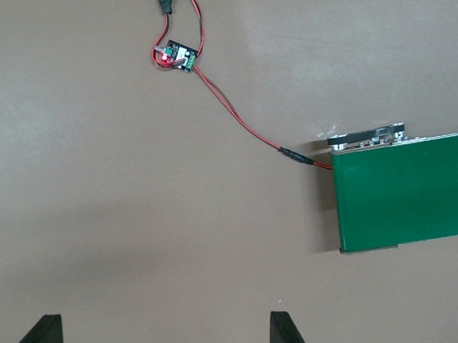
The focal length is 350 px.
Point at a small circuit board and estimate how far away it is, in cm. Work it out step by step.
Position in the image: (179, 53)
Opposite edges: (165, 50), (193, 62)
Apparent span = sqrt((193 - 165)^2 + (62 - 50)^2) = 30 px
Physical span ≈ 4.8 cm
Distance from the camera = focal length * physical span / apparent span = 350 * 4.8 / 30 = 56.0 cm
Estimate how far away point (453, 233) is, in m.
0.509
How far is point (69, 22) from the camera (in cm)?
55.0
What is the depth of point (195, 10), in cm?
54.0
